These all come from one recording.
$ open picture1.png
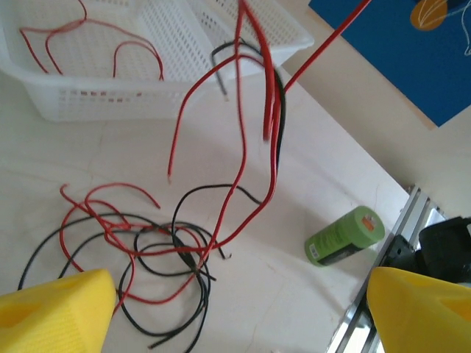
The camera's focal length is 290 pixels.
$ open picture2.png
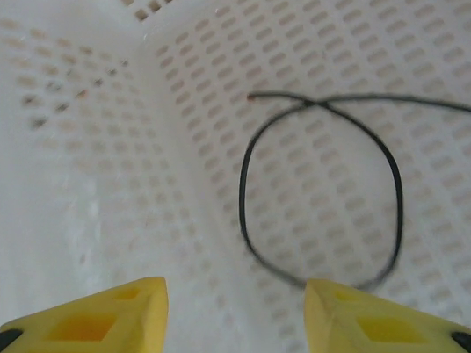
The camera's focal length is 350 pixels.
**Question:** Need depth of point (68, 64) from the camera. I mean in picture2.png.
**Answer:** 17.2 centimeters

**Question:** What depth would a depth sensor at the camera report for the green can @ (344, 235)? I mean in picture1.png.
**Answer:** 37.1 centimeters

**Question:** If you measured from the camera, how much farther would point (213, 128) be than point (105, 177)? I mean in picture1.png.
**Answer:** 13.4 centimeters

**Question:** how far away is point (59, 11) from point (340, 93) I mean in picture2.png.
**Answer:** 15.5 centimeters

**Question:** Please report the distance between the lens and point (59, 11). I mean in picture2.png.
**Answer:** 17.5 centimeters

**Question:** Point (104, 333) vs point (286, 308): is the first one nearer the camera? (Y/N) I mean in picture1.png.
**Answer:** Y

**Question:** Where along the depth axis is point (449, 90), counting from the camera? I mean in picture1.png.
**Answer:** 58.6 centimeters

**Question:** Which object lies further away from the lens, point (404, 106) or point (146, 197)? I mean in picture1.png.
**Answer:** Point (404, 106)

